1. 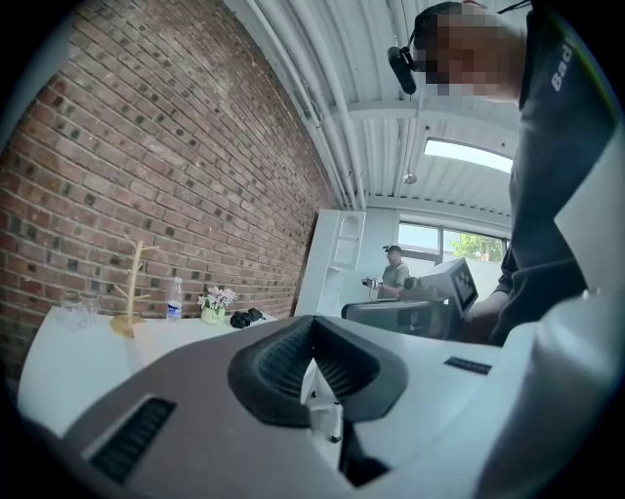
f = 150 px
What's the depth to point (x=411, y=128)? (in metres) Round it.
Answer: about 1.2 m
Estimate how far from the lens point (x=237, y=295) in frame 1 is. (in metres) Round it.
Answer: about 0.9 m
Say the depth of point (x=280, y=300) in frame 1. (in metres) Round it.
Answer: about 1.4 m
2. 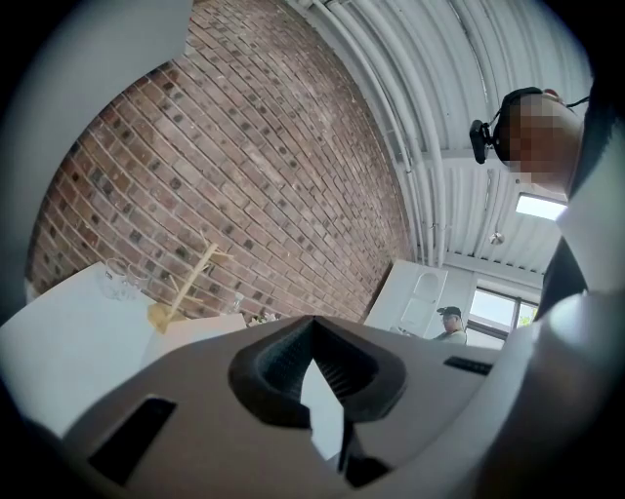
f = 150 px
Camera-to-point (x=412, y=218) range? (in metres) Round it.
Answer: about 1.7 m
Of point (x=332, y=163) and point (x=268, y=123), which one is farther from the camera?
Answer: point (x=332, y=163)
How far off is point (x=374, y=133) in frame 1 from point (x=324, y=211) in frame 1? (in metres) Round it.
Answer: about 1.2 m
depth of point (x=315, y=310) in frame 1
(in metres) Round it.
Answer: about 1.4 m
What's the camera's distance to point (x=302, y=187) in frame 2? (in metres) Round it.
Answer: about 0.7 m
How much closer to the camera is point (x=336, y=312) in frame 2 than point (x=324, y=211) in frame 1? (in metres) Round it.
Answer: 0.6 m
